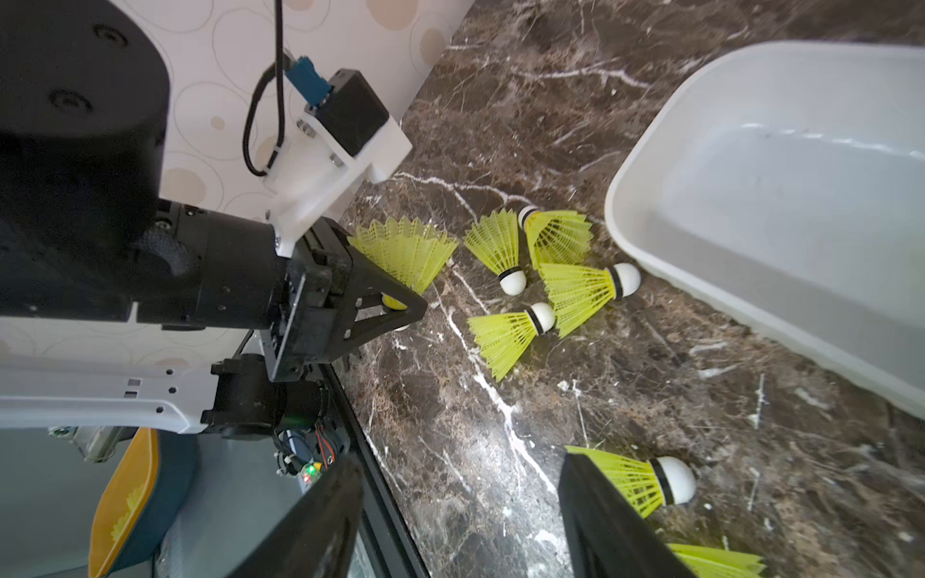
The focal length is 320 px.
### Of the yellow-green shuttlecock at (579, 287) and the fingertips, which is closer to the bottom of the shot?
The fingertips

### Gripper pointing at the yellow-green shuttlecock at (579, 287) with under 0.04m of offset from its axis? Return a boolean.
False

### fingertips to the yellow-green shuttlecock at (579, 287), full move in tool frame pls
Right: 0.097m, down: 0.033m and forward: 0.179m

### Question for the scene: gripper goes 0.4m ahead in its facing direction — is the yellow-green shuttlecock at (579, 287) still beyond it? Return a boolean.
False

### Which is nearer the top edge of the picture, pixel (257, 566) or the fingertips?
The fingertips

